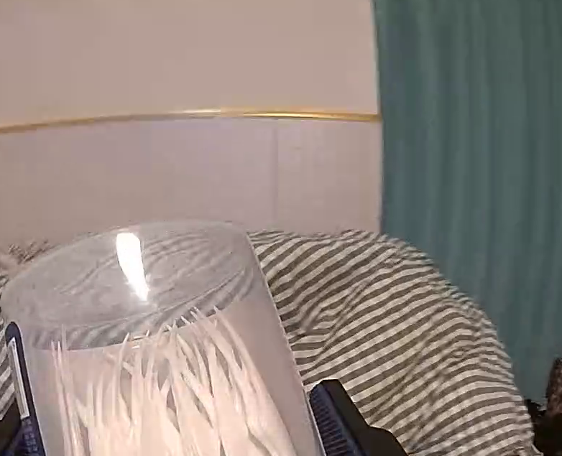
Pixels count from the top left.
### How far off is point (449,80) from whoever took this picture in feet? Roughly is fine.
around 5 ft

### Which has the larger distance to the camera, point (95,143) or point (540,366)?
point (540,366)

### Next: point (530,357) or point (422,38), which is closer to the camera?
point (422,38)

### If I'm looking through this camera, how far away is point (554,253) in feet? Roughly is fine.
around 5 ft

